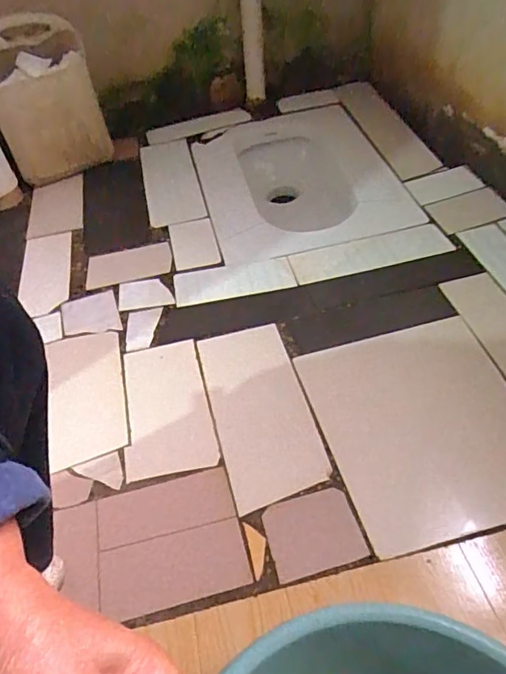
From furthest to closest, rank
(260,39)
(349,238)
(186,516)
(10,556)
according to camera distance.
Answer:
(260,39) > (349,238) > (186,516) > (10,556)

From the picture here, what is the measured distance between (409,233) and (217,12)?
67.9 centimetres

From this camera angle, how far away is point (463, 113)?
1.139 m

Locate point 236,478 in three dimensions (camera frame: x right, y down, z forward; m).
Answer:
(-0.021, 0.180, 0.641)

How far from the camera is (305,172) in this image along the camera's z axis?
1345 millimetres

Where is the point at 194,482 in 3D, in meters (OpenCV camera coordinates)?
(-0.074, 0.185, 0.643)

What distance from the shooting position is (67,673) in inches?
7.91

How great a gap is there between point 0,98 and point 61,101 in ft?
0.393

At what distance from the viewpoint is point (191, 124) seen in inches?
49.68

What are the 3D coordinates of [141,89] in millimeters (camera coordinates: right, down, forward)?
(-300, -664, 1358)

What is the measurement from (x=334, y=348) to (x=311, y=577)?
343 mm

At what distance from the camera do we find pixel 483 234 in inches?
37.34

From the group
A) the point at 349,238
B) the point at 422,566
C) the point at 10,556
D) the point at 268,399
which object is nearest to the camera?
the point at 10,556

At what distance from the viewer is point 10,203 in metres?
1.125

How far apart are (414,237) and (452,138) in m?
0.440

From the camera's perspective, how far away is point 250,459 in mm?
660

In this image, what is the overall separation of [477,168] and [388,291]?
399 millimetres

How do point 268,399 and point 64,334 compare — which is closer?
point 268,399

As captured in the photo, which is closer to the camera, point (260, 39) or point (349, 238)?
point (349, 238)

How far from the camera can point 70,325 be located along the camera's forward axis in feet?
2.833

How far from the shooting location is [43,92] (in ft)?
3.506

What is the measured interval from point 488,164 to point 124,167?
2.667 feet
